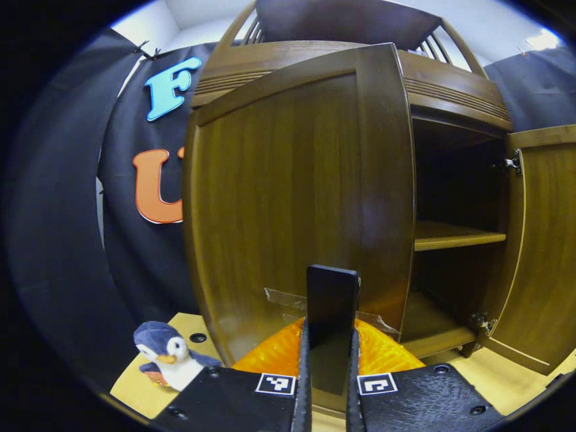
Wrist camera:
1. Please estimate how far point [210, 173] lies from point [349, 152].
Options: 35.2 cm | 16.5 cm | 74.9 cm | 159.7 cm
16.5 cm
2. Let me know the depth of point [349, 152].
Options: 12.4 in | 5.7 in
5.7 in
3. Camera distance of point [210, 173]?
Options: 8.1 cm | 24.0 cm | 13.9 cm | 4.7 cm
24.0 cm
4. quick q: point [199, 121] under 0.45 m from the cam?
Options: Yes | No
Yes
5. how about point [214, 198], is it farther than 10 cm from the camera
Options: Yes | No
Yes
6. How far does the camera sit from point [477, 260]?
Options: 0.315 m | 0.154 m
0.315 m
